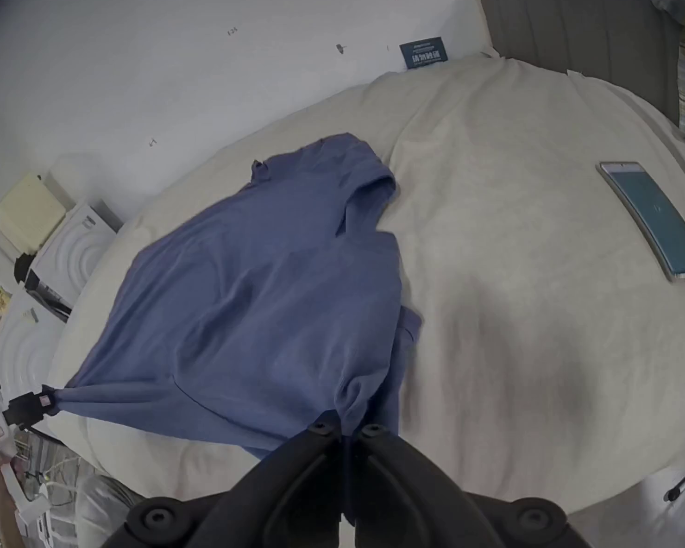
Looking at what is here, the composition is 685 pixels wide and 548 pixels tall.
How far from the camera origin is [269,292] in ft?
0.795

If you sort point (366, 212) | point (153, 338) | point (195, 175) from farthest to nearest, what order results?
point (195, 175)
point (153, 338)
point (366, 212)

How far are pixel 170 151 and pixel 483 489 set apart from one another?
61.03 inches

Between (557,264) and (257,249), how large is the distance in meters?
0.302

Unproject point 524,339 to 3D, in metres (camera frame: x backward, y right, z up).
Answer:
(-0.140, 0.117, -0.040)

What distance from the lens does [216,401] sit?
0.187 metres

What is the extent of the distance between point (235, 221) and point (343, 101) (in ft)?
1.885

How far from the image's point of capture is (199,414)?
190mm

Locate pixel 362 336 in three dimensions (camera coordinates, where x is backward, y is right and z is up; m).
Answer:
(-0.167, 0.013, -0.040)

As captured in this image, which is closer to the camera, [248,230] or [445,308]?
[445,308]

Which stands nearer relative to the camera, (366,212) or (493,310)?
(493,310)

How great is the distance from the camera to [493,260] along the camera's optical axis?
0.184 meters

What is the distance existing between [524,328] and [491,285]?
41 mm

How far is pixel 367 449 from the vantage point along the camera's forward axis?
7.3cm

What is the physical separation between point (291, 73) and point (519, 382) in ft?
3.932

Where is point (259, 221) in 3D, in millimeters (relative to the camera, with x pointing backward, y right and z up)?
(-343, -113, 73)

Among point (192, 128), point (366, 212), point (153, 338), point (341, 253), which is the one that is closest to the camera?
point (341, 253)

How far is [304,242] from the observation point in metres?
0.274

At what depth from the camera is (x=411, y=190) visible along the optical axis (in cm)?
27.5

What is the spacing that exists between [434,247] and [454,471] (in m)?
0.170

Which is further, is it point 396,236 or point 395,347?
point 396,236

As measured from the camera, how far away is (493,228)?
0.664ft

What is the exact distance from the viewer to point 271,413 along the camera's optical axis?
0.165m
